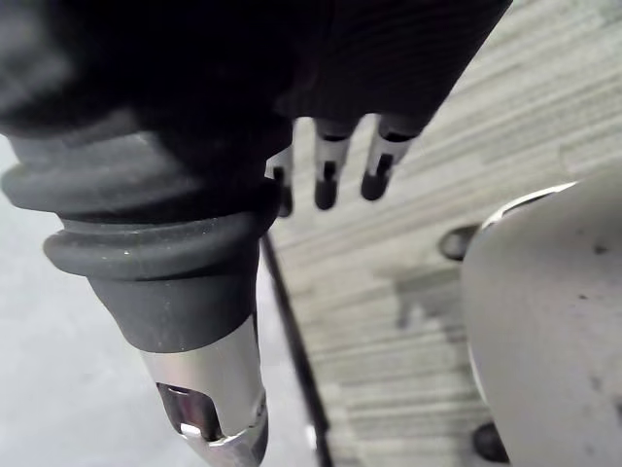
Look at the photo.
Estimate how far from the lens pixel (x=451, y=76) is. 83 millimetres.
How much distance separates the camera from pixel (x=418, y=377)? 602 millimetres.
hey which is further back, pixel (x=303, y=289) or pixel (x=391, y=59) Pixel (x=303, y=289).
distance camera pixel (x=306, y=69) 62 millimetres.
How distant is pixel (x=303, y=289) from pixel (x=391, y=59)? 674 millimetres.
In three-dimensional space, how far apart are pixel (x=451, y=76) and pixel (x=418, y=377)? 639 millimetres.
Camera distance of pixel (x=464, y=50)? 73 millimetres.
What's the distance from my viewpoint to pixel (x=16, y=375)? 279 millimetres.
